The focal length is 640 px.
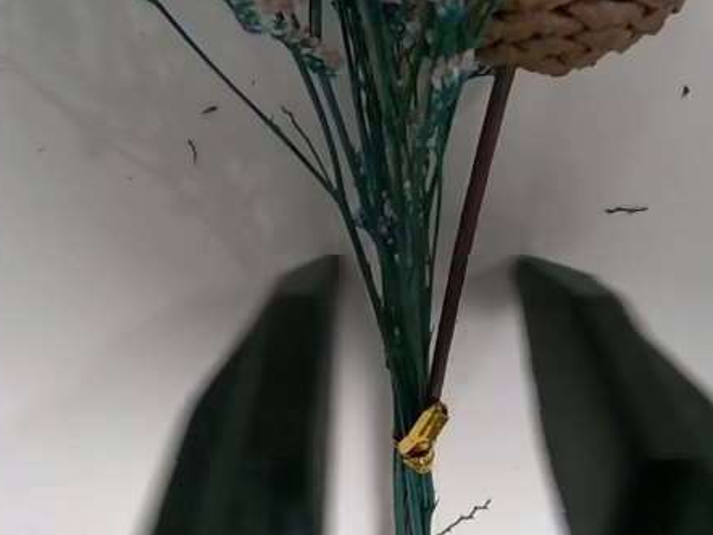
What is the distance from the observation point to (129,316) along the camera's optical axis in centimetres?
10.7

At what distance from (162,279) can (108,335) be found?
0.048 feet

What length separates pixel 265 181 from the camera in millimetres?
98

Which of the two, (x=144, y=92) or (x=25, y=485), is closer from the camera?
(x=144, y=92)

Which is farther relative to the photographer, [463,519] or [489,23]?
[463,519]

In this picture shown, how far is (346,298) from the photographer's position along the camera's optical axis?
0.344 ft

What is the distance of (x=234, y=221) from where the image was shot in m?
0.101

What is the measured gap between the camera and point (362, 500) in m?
0.114

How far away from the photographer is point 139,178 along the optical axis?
0.325 feet

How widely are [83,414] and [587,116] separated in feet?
0.323

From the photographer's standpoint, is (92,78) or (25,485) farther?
(25,485)

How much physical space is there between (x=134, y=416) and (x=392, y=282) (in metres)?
0.053

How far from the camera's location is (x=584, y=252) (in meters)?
0.100

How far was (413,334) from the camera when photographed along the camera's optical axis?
9.9cm

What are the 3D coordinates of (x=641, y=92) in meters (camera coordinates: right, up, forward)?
(0.042, 0.026, 0.091)

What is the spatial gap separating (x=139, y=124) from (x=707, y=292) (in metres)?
0.094

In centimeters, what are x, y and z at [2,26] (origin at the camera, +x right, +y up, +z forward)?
(-5.2, 3.5, 9.1)

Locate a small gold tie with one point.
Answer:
(416, 435)
